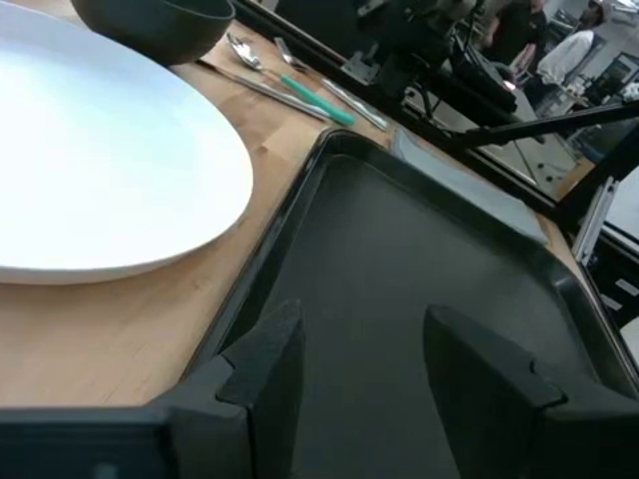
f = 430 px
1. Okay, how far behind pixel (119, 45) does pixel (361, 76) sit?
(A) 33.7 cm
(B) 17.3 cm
(A)
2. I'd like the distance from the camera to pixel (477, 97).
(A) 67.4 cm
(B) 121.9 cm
(A)
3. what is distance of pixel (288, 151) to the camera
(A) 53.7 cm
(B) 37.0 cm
(B)
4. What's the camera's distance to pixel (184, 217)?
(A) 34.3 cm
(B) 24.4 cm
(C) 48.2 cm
(B)
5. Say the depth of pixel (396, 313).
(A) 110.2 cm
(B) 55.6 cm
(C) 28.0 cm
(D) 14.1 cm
(C)
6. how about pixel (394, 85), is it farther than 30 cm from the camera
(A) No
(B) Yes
(B)
